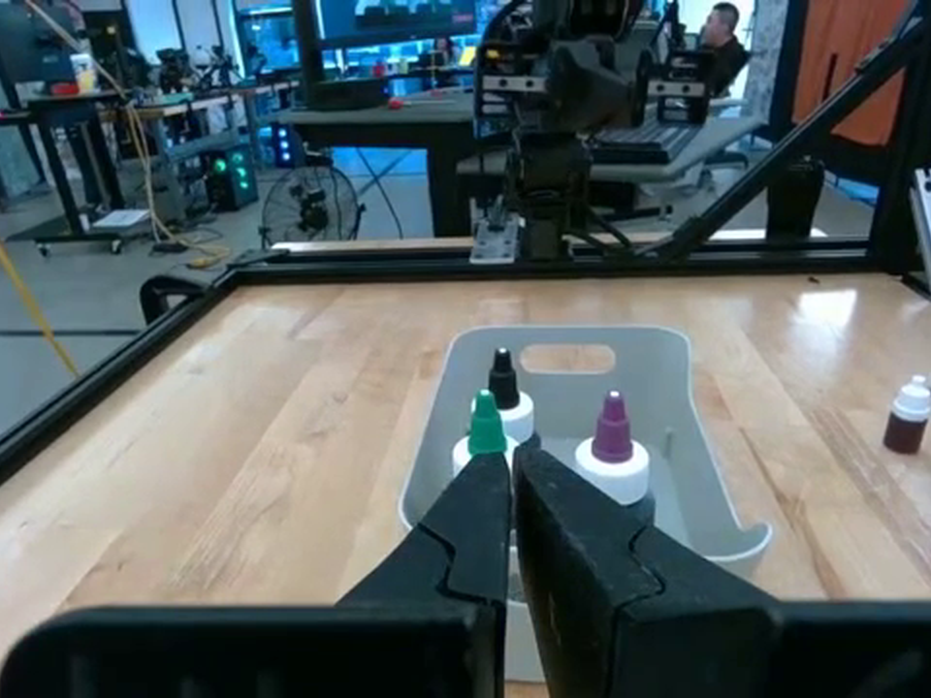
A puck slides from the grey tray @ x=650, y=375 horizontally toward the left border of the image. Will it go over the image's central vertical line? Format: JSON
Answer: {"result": "yes"}
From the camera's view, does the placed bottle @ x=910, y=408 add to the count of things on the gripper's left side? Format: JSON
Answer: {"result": "no"}
